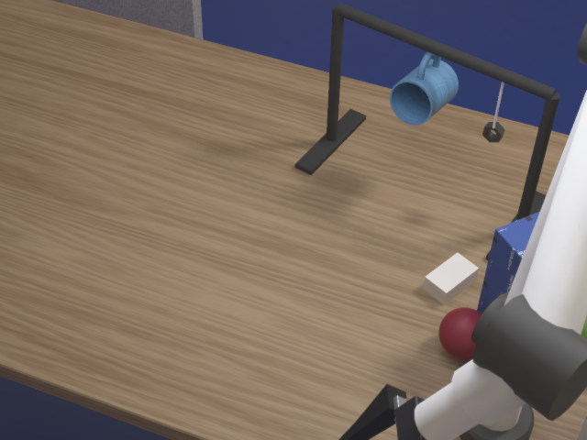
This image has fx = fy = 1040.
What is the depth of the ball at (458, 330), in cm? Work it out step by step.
True size: about 6.3 cm
Edge pixels: (453, 356), (463, 307)
Apparent size = sqrt((463 - 453)^2 + (356 - 307)^2) = 50 px
Distance = focal length * true size / apparent size = 1040 * 6.3 / 50 = 131.0 cm
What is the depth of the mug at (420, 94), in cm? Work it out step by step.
True size: about 10.2 cm
Edge pixels: (398, 117), (449, 66)
Apparent size = sqrt((449 - 398)^2 + (117 - 66)^2) = 72 px
Distance = focal length * true size / apparent size = 1040 * 10.2 / 72 = 147.3 cm
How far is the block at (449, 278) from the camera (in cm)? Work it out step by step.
True size: about 7.3 cm
Edge pixels: (430, 294), (470, 262)
Apparent size = sqrt((470 - 430)^2 + (294 - 262)^2) = 51 px
Distance = focal length * true size / apparent size = 1040 * 7.3 / 51 = 148.9 cm
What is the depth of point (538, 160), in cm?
140.4
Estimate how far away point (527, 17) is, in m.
3.38
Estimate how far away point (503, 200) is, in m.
1.56
